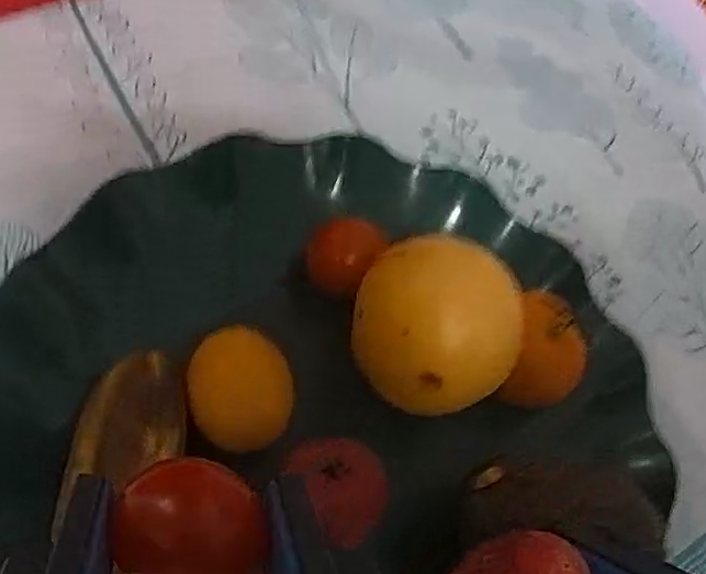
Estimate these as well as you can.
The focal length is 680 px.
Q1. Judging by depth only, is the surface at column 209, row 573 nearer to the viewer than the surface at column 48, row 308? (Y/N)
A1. Y

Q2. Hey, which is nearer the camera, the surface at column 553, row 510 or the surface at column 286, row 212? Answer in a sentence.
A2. From the camera's viewpoint, the closer of the surface at column 553, row 510 and the surface at column 286, row 212 is the surface at column 553, row 510.

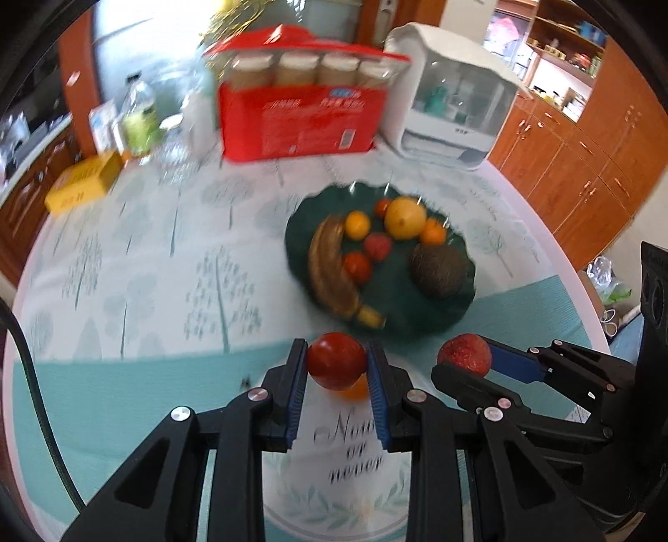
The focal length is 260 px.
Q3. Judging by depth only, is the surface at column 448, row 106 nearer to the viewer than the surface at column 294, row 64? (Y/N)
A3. N

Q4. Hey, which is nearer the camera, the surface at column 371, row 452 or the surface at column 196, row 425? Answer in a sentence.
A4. From the camera's viewpoint, the closer of the surface at column 371, row 452 and the surface at column 196, row 425 is the surface at column 196, row 425.

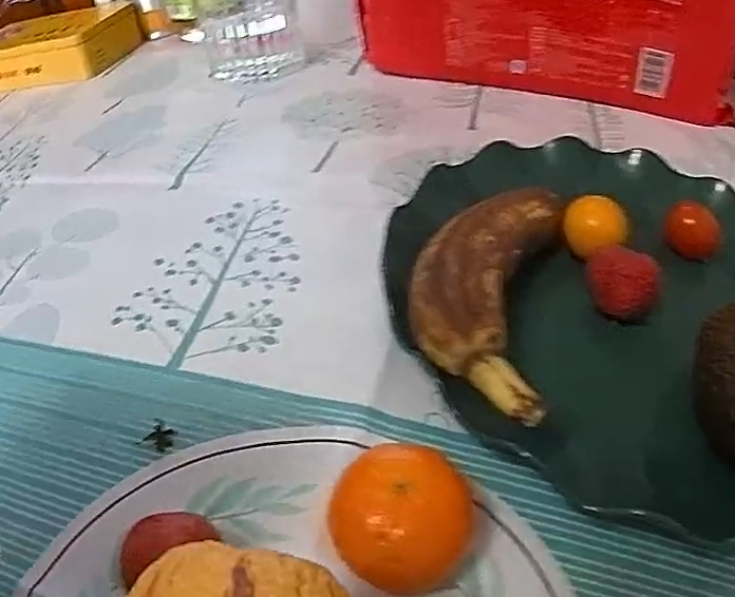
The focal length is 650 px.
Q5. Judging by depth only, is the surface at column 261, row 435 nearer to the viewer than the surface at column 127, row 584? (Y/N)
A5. N

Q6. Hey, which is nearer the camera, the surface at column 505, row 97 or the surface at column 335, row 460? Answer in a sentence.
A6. From the camera's viewpoint, the closer of the surface at column 505, row 97 and the surface at column 335, row 460 is the surface at column 335, row 460.

